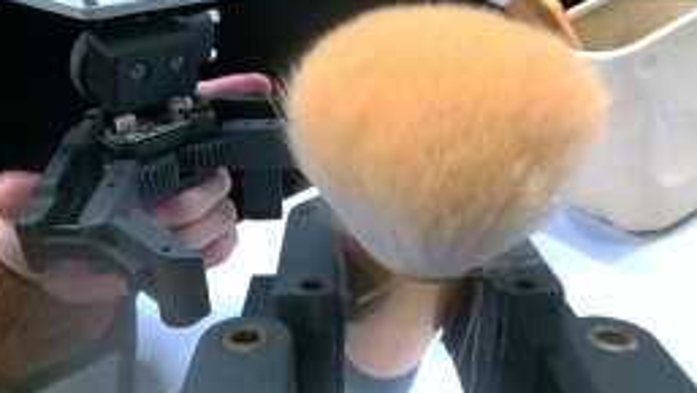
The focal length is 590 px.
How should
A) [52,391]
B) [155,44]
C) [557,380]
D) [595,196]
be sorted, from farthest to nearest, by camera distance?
[52,391] → [595,196] → [155,44] → [557,380]

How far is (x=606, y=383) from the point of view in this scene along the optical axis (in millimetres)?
62

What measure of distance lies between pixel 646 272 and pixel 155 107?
0.248m

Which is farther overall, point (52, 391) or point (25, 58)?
point (25, 58)

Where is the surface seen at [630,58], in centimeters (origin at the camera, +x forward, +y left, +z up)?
(26.7, -12.7, 6.2)

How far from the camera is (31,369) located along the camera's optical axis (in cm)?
31.8

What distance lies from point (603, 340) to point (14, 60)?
0.936m

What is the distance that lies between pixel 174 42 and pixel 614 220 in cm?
24.5

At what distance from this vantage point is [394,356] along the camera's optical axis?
9.3 centimetres

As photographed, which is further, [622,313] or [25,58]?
[25,58]

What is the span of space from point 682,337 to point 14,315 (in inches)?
12.41

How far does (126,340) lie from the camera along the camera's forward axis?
42.5 cm

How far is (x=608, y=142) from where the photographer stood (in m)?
0.295

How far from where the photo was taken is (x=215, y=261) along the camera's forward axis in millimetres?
283

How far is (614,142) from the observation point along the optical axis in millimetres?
292

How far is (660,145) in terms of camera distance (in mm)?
289

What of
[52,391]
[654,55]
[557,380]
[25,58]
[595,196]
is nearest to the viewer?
[557,380]

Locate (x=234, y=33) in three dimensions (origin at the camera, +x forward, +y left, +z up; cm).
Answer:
(90.2, 17.4, 24.8)

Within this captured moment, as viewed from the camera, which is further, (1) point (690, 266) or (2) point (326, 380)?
(1) point (690, 266)

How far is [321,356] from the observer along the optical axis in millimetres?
73

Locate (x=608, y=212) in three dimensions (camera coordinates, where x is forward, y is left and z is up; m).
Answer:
(0.326, -0.143, -0.009)

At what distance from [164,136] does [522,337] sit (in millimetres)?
200
